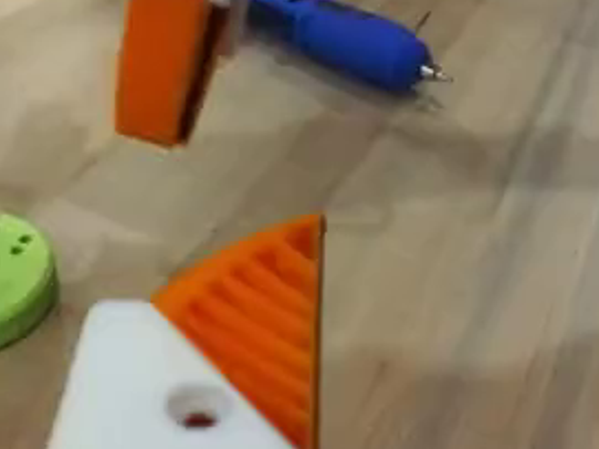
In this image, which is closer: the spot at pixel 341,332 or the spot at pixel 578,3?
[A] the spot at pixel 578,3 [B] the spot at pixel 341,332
B
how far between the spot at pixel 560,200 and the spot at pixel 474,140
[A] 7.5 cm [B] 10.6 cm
A
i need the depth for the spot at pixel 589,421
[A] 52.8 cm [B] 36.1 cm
B
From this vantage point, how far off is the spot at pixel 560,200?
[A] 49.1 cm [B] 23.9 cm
A
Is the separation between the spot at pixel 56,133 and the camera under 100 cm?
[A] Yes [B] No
A
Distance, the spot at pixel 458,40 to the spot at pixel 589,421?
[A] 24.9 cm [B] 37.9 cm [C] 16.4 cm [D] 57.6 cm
B
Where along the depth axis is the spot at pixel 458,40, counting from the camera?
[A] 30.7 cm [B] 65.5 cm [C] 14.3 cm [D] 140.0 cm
B
